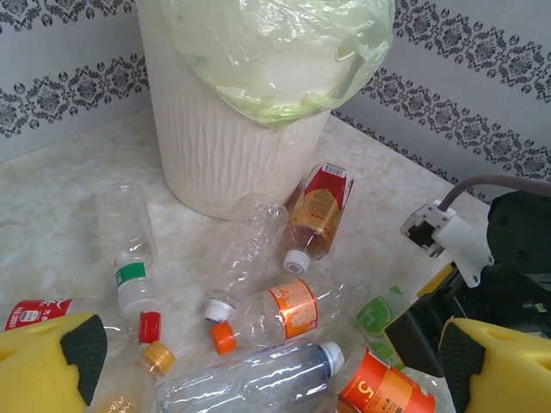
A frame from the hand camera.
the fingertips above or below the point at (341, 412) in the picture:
Above
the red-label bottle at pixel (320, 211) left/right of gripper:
Right
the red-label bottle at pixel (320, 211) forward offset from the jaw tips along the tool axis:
12.9 inches
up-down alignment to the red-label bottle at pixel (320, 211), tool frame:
Down 4.9 inches
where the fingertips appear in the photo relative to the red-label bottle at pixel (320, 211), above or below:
Below
